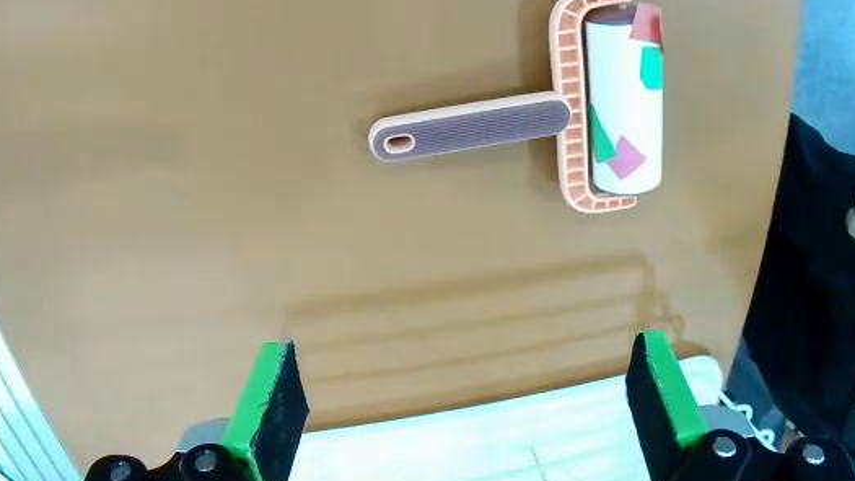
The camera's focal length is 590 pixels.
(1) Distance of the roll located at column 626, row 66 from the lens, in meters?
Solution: 0.310 meters from the camera.
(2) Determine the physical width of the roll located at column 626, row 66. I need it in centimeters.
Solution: Roughly 4.3 centimeters.
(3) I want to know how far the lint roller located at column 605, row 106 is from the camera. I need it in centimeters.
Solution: Estimated at 32.5 centimeters.
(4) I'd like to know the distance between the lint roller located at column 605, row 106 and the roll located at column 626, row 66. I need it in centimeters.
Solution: The distance is about 2.7 centimeters.
